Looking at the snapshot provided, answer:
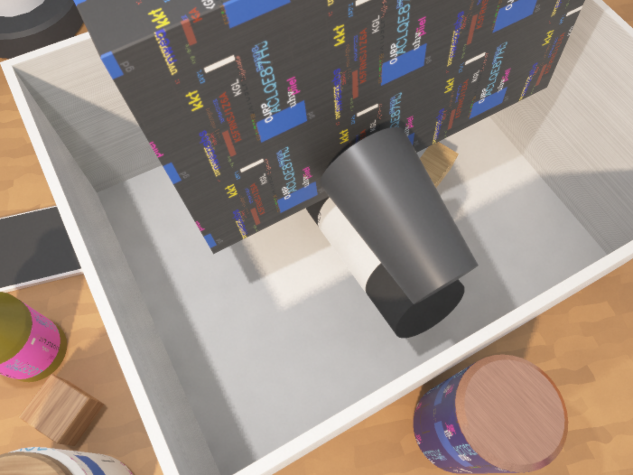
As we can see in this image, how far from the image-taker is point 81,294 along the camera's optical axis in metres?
0.444

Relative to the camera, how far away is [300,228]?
47.8 centimetres

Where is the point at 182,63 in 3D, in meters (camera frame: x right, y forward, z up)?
(-0.061, 0.233, 0.079)

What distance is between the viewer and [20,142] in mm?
505

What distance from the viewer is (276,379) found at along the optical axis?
1.377 ft

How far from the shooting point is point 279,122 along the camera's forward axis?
0.974 ft

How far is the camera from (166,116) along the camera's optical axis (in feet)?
0.830

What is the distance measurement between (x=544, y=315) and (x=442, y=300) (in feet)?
0.463

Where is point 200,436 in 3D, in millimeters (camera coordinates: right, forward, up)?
(-85, 376, -145)

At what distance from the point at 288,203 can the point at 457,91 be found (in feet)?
0.466

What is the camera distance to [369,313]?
447mm

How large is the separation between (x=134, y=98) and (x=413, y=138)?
0.215 m

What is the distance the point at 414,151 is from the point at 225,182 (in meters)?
0.122

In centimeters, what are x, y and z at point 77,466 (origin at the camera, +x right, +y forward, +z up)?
(-13.6, 29.1, -13.0)

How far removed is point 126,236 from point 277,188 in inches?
7.48

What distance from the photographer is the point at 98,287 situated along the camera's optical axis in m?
0.272

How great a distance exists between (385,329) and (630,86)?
0.863ft

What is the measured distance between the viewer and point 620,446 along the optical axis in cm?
41.5
